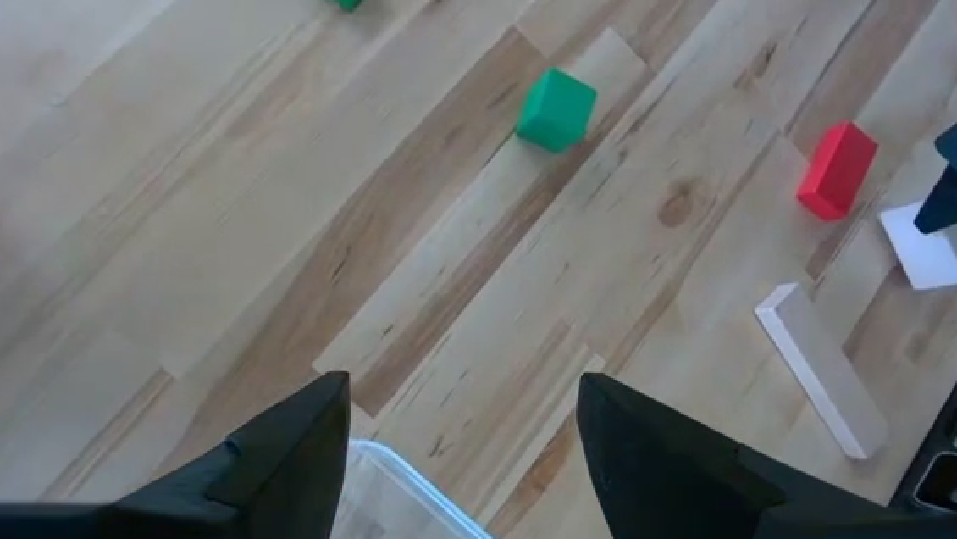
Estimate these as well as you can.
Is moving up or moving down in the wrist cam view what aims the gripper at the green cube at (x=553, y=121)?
Should be up.

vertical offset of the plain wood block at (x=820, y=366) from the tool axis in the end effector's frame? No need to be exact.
Go 0.10 metres down.

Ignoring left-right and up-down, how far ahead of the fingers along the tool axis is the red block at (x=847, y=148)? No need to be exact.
0.28 metres or so.

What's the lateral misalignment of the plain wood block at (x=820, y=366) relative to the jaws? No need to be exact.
My estimate is 0.25 metres to the right.

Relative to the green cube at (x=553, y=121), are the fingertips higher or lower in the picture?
The fingertips are lower in the picture.

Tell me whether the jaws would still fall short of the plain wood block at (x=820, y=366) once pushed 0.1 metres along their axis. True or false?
true

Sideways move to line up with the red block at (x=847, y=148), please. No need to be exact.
Probably 0.27 metres to the right.

